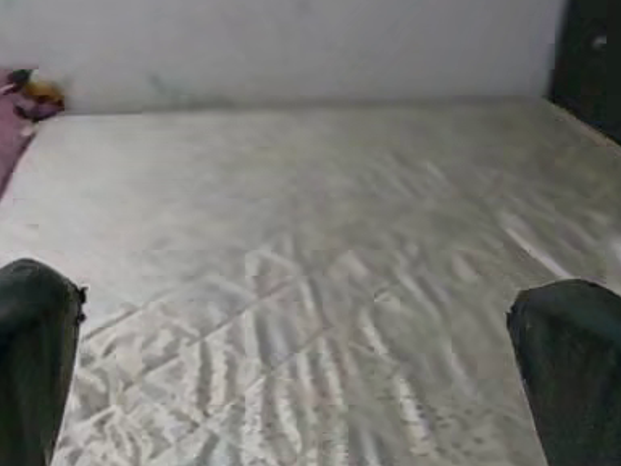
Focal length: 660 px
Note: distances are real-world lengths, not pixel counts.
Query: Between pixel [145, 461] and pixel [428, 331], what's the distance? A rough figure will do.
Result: 35 centimetres.
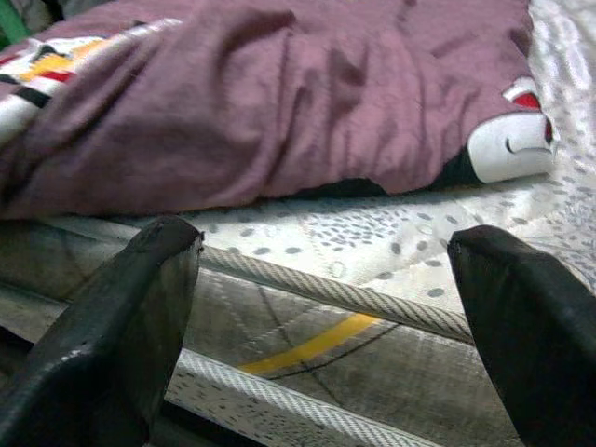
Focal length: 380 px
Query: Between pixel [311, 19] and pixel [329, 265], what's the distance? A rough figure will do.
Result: 19 centimetres.
